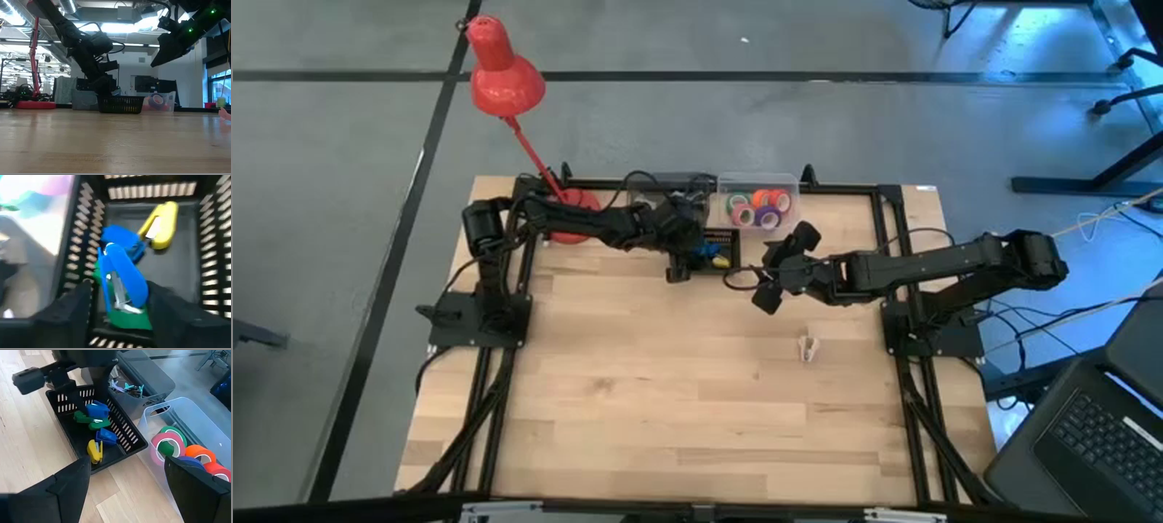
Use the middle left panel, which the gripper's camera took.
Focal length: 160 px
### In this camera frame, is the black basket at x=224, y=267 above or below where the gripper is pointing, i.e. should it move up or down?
up

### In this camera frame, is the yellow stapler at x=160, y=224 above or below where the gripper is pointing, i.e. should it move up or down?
up

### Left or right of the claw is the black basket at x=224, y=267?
right

